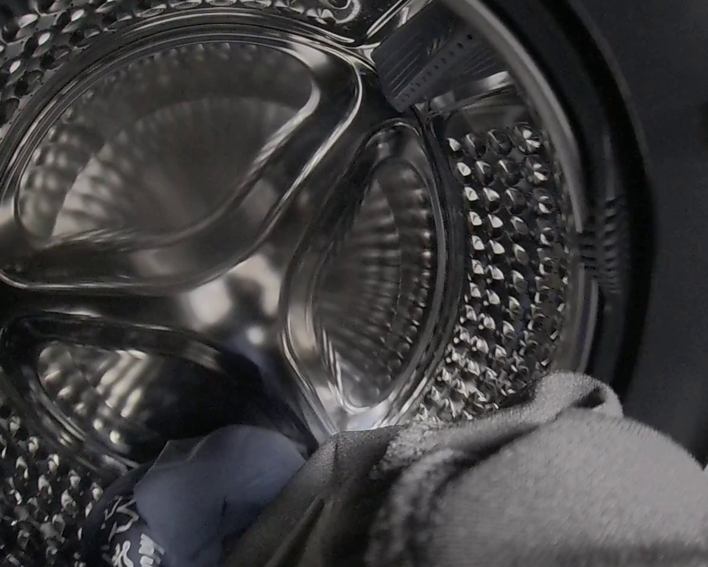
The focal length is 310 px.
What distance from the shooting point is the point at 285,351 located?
0.29 metres

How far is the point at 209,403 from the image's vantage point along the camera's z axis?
28.8 cm

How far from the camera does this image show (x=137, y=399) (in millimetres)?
266

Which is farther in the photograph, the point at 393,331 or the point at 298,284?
the point at 393,331

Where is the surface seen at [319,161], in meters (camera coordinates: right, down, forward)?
(-0.031, -0.112, 0.278)

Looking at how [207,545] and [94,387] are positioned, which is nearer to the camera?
[207,545]

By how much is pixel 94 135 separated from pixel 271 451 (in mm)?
283

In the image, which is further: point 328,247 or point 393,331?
point 393,331

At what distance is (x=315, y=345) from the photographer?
31.0cm

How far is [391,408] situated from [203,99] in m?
0.40

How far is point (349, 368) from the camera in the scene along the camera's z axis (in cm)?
34.5

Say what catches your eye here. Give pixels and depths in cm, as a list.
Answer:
- drum [178,169]: 23.7 cm

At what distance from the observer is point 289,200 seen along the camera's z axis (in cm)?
26.8

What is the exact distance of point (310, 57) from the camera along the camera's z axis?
262 mm

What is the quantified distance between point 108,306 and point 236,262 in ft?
0.41

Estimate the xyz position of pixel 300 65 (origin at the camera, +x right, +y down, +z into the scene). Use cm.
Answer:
(-4.9, -20.7, 26.4)

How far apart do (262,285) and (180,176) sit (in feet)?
0.38

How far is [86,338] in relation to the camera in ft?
0.76
